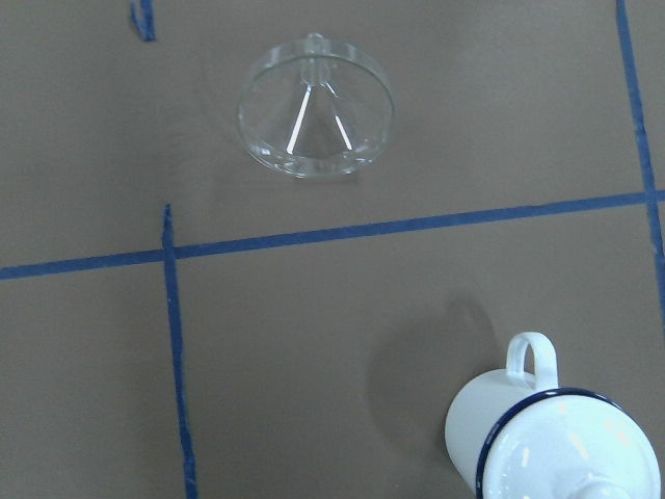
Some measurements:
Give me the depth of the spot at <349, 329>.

The distance between the lens and the spot at <349, 329> is 39.0 cm.

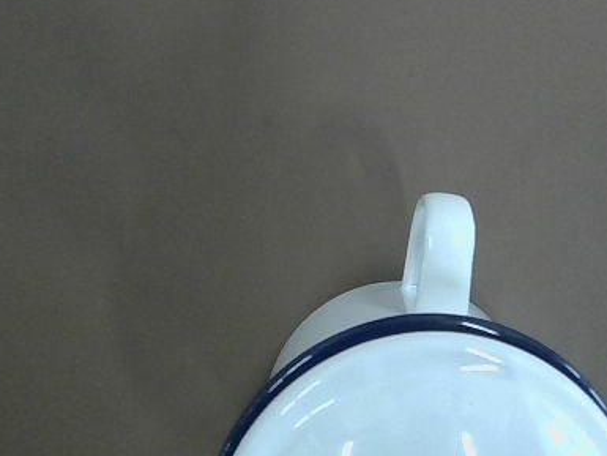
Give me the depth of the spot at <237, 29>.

The distance between the lens and the spot at <237, 29> is 27.3 cm.

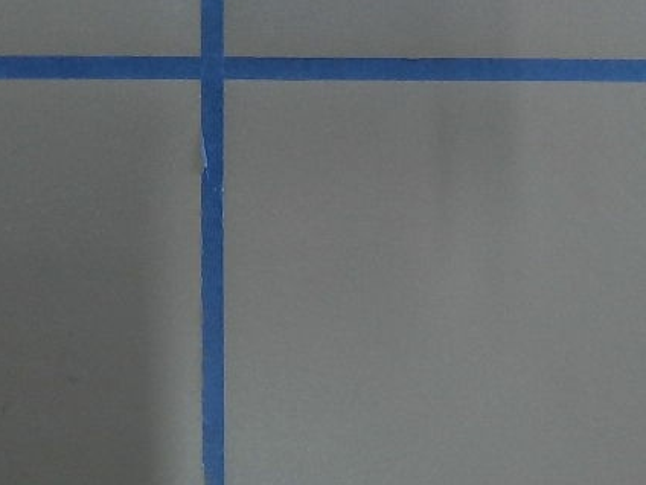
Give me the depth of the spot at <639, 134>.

The distance between the lens and the spot at <639, 134> is 33.0 cm.

